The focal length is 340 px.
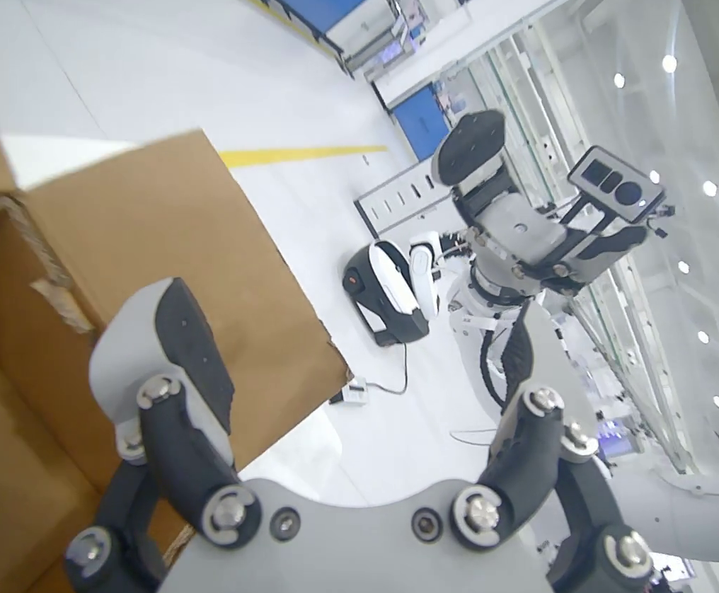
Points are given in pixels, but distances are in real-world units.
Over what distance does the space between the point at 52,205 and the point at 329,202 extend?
102.87 inches

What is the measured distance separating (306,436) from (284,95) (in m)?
2.854

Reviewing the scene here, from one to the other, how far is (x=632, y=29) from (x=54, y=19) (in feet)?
19.973

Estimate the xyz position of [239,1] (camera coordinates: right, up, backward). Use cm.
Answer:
(-97.2, 238.2, -253.7)

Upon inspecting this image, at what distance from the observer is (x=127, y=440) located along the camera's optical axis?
0.077 metres

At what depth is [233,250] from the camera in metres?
0.236

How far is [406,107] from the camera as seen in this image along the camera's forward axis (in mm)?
5486

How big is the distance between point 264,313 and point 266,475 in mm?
326

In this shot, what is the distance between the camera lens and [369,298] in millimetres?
2199

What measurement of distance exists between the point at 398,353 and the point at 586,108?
5.293 m

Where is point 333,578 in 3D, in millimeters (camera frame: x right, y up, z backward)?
(-4, -44, -52)

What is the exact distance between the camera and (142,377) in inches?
3.20

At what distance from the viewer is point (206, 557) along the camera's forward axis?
5.5 centimetres

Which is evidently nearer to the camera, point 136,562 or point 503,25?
point 136,562

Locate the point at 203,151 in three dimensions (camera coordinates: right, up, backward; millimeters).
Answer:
(-111, 103, -234)

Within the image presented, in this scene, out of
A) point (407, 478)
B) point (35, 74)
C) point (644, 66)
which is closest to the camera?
point (35, 74)

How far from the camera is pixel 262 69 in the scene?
2.467 metres

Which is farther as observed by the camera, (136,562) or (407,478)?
(407,478)

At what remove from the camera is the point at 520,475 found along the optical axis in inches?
2.67

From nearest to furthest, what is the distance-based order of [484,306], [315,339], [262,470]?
1. [315,339]
2. [484,306]
3. [262,470]

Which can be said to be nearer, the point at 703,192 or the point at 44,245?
the point at 44,245

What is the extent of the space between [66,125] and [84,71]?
11.93 inches

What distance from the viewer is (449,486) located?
0.202 ft
